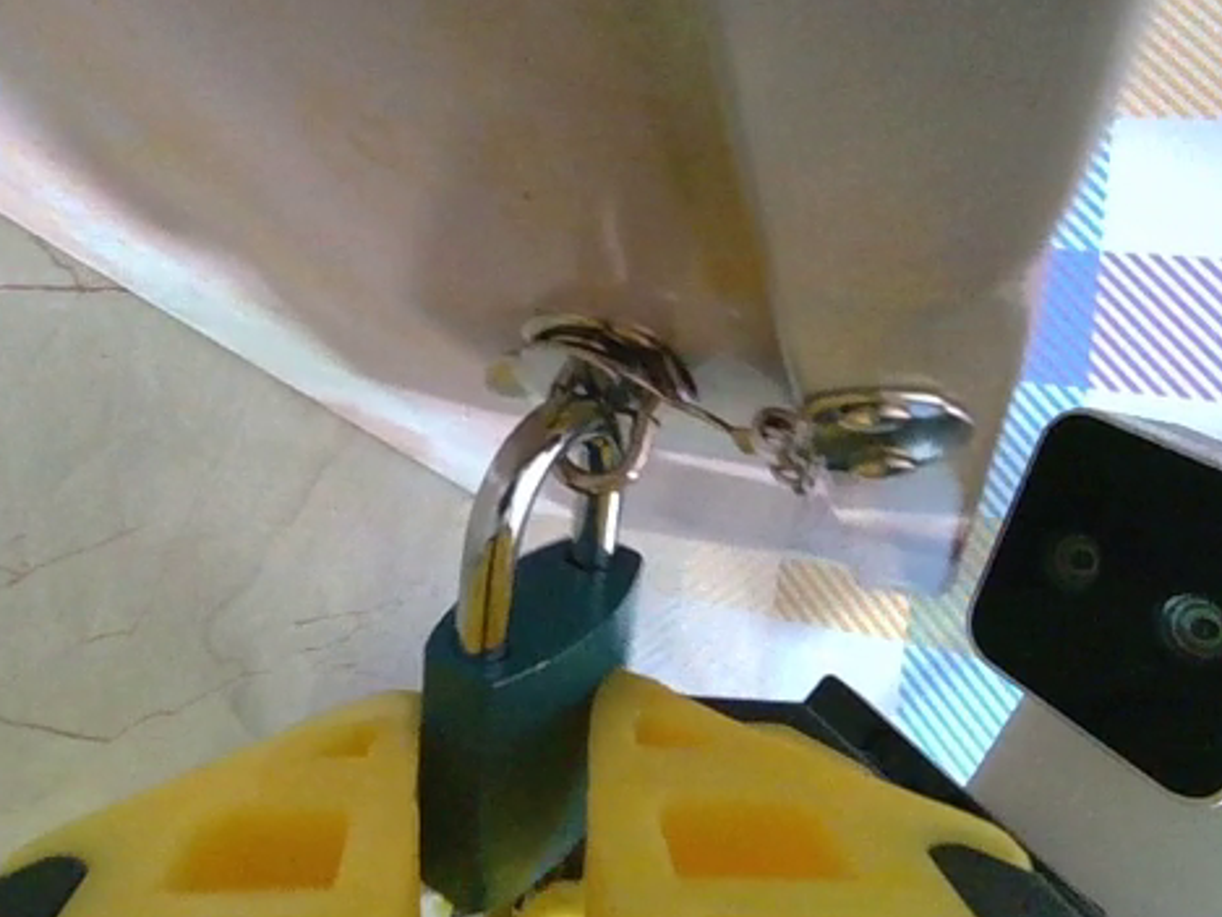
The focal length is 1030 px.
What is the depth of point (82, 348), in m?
0.104
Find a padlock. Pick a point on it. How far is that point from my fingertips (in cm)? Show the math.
Where the fingertips would meet: pixel (497, 741), depth ≈ 9.3 cm
Padlock: pixel (518, 657), depth ≈ 8.3 cm
Forward = object depth - fingertip depth = 8.3 - 9.3 = -1.0 cm
Right of the fingertips ≈ 0.2 cm
Down from the fingertips ≈ -1.1 cm
Distance = √(forward² + right² + down²) = √((-1.0)² + 0.2² + (-1.1)²) = 1.5 cm
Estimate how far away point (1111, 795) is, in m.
0.141
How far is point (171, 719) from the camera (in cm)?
12.2
